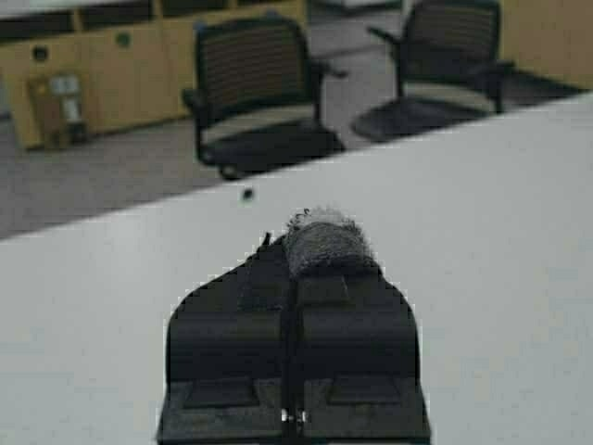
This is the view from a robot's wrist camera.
[INFO] deeper object, point (149,82) vs point (568,171): point (149,82)
[INFO] sensor-to-point (266,40) distance: 190 centimetres
[INFO] distance between point (490,181) and point (149,82): 311 centimetres
[INFO] point (490,181) depth value: 103 centimetres
[INFO] point (201,18) ↔ point (465,176) distance: 296 centimetres
[INFO] range to point (337,123): 356 centimetres
[INFO] range to point (465,176): 106 centimetres
